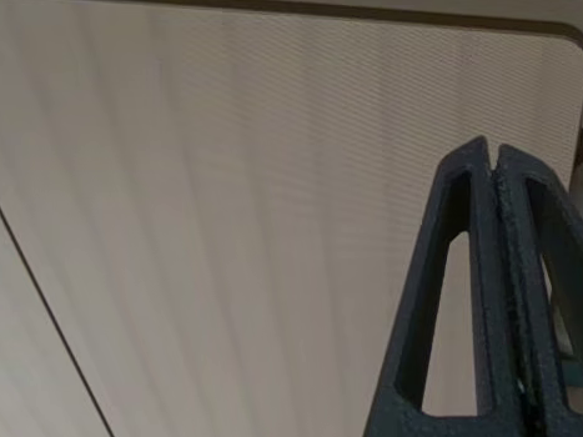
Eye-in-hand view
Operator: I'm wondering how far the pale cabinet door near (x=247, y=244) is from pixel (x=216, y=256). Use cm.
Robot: approximately 3.1cm
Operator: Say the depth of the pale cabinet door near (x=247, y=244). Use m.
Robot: approximately 0.591m
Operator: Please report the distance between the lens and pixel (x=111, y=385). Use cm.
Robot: approximately 78.0cm
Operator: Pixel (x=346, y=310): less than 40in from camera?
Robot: yes
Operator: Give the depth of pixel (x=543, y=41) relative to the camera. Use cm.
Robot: approximately 41.5cm
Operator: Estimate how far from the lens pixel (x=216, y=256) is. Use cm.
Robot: approximately 60.9cm
